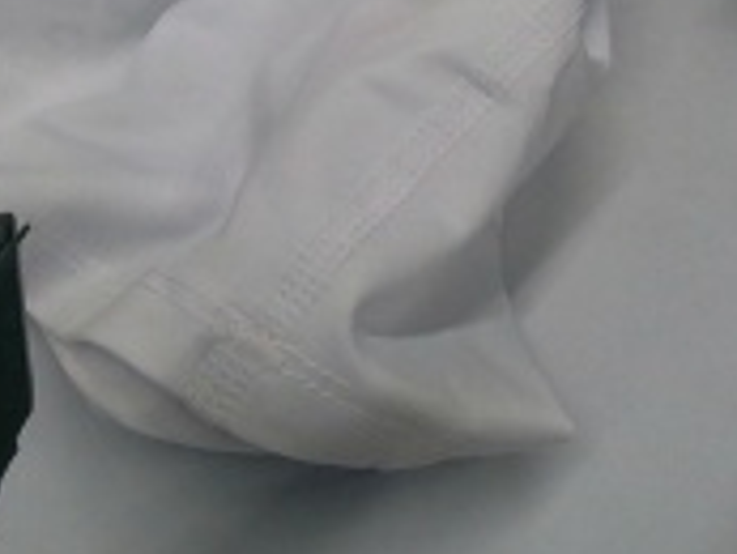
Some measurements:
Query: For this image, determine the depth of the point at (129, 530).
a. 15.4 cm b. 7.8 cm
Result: a
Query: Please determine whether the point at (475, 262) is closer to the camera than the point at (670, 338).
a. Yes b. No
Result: a
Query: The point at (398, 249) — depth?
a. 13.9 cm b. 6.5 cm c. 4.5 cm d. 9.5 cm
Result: a
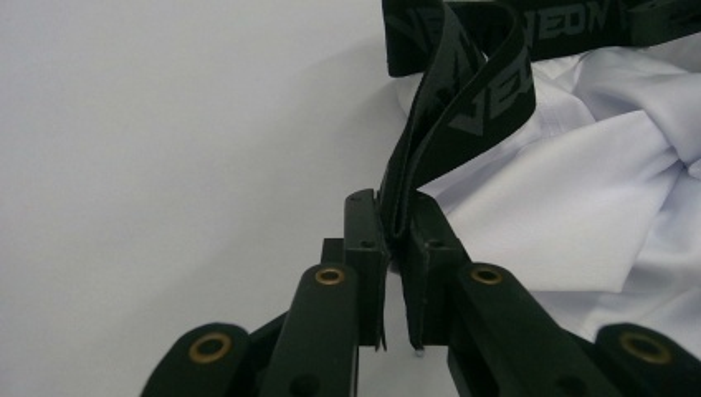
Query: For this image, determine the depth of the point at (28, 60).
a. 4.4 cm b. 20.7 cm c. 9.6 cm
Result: b
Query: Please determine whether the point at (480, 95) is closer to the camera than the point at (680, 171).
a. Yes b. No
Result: a
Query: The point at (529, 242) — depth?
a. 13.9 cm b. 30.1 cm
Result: a
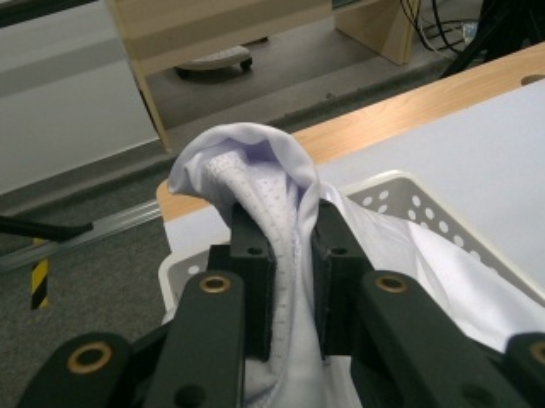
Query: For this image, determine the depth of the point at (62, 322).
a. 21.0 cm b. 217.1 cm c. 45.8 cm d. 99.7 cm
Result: d
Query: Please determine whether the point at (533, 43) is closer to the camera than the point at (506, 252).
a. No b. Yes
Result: a
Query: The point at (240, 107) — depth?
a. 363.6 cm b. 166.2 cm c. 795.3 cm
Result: b
